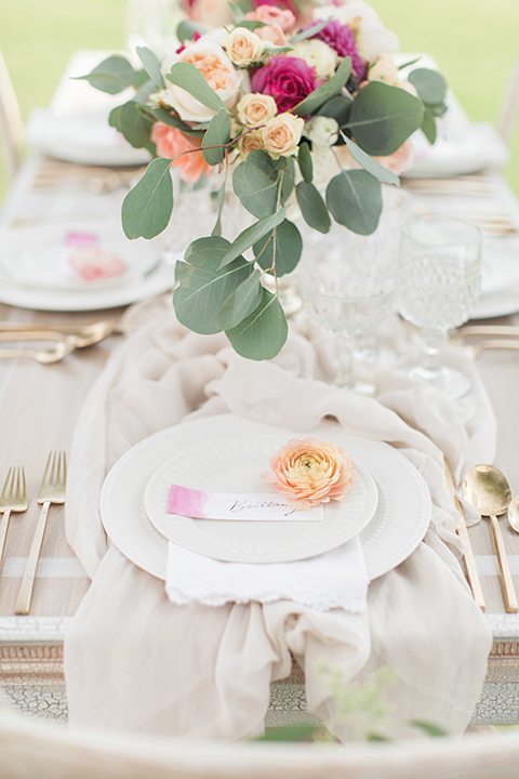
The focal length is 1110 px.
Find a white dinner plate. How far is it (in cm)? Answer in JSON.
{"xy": [164, 444], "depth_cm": 94.8}
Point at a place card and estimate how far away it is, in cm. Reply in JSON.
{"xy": [237, 506], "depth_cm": 87.3}
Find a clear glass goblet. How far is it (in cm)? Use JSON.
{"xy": [439, 290], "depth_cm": 104.7}
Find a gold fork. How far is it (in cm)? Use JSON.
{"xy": [44, 497], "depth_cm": 92.7}
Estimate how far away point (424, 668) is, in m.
0.789
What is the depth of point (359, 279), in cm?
115.6
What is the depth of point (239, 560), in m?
0.818
